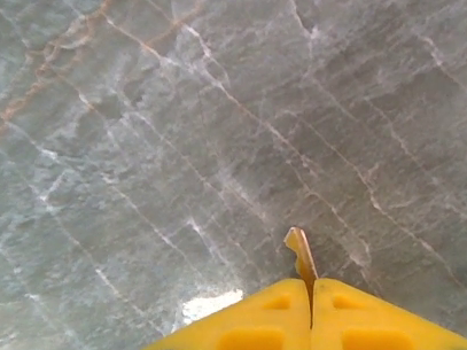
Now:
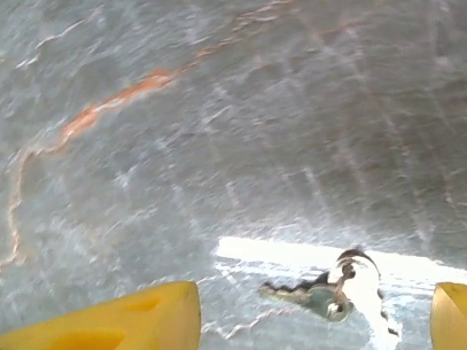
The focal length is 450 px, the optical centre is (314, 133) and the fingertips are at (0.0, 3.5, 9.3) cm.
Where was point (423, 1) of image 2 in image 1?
out of view
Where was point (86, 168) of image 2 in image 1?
out of view
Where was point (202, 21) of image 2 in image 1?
out of view
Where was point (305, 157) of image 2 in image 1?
[184, 207]
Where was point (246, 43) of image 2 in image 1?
[60, 82]
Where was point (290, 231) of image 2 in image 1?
[195, 306]
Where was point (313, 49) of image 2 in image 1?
[149, 66]
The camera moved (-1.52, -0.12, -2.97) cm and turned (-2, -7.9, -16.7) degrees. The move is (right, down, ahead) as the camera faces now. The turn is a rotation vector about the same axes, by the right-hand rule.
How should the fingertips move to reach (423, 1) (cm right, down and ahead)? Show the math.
Same point in image 1: out of view, so can't triangulate
Depth: about 11.4 cm
Right of the camera = (x - centre x) * depth / focal length = (423 - 314) * 11.4 / 450 = 2.8 cm
Down from the camera = (y - centre y) * depth / focal length = (1 - 133) * 11.4 / 450 = -3.3 cm
From the fingertips = (right, down, depth) - fingertips = (2.8, -3.3, 11.4) - (0.0, 3.5, 9.3) = (2.8, -6.8, 2.1) cm
Would the fingertips close on that exact spot? no
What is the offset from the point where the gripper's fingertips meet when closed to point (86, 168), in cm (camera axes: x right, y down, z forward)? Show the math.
Same point in image 1: out of view, so can't triangulate
Depth: about 15.8 cm
Right of the camera = (x - centre x) * depth / focal length = (86 - 314) * 15.8 / 450 = -8.0 cm
Down from the camera = (y - centre y) * depth / focal length = (168 - 133) * 15.8 / 450 = 1.2 cm
From the fingertips = (right, down, depth) - fingertips = (-8.0, 1.2, 15.8) - (0.0, 3.5, 9.3) = (-8.0, -2.3, 6.5) cm
Would the fingertips close on that exact spot? no
